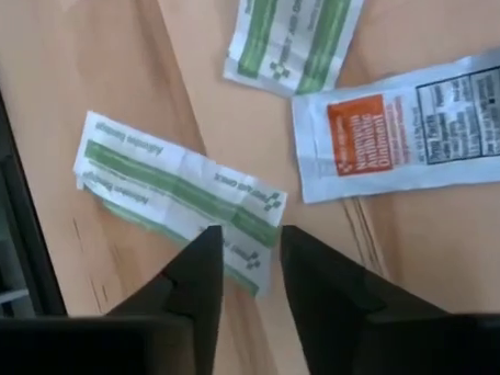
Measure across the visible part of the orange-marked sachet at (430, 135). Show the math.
True size ~ 3.0 cm
Edge pixels: (423, 69), (436, 186)
Size in the image = sqrt((436 - 423)**2 + (186 - 69)**2) = 118 px
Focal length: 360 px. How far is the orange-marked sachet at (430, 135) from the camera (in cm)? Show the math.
Depth = focal length * true size / size in the image = 360 * 3.0 / 118 = 9.2 cm
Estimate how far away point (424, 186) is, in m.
0.093
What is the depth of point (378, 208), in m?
0.099
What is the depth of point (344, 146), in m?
0.100
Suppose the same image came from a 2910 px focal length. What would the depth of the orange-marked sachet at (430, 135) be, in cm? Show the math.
Depth = focal length * true size / size in the image = 2910 * 3.0 / 118 = 74.0 cm
